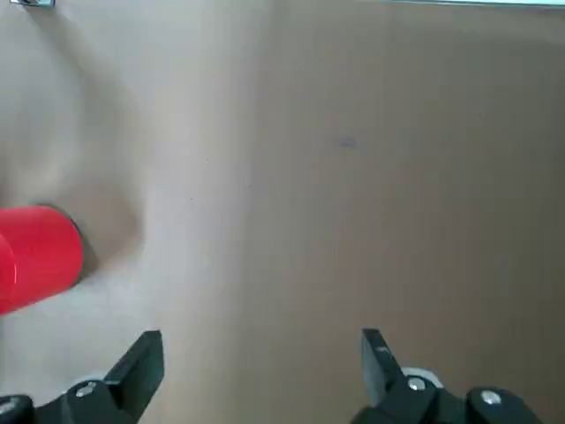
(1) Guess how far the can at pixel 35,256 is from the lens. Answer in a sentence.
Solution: Its depth is about 55.8 centimeters.
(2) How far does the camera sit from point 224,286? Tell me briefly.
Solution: Around 67.0 centimeters.
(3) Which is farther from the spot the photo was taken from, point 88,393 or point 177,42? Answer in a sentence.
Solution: It's point 177,42.
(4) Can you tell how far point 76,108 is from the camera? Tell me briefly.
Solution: Looks like 66.4 centimeters.
